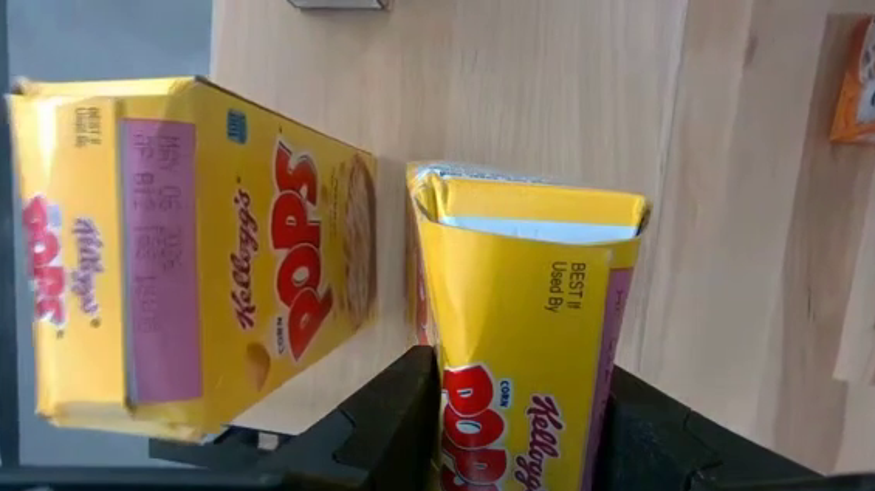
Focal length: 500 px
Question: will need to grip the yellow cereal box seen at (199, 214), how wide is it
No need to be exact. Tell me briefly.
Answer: Just about 7 centimeters.

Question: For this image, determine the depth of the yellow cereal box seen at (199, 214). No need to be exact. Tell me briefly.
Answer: Estimated at 10 centimeters.

